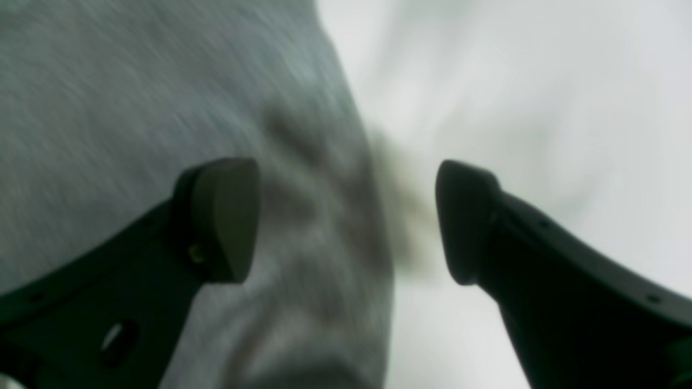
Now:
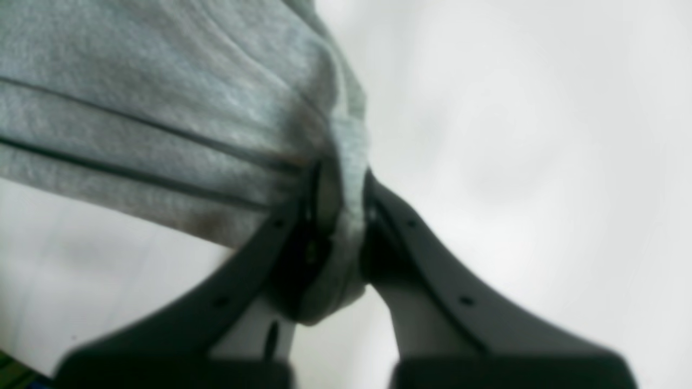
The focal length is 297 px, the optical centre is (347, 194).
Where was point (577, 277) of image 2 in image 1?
out of view
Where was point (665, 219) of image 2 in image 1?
out of view
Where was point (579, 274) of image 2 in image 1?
out of view
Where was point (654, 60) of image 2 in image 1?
out of view
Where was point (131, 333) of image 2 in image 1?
on the gripper
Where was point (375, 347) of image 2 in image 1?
out of view
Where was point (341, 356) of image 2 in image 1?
out of view
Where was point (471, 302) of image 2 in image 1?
on the gripper
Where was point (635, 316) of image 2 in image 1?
out of view
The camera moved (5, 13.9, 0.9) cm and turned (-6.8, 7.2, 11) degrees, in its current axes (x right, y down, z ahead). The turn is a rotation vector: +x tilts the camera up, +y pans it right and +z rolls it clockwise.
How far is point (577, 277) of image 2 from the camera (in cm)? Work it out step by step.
In image 1: out of view, so can't triangulate
Depth by eye ≈ 18.3 cm
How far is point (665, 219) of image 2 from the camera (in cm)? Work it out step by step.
In image 1: out of view, so can't triangulate
Depth by eye ≈ 18.0 cm
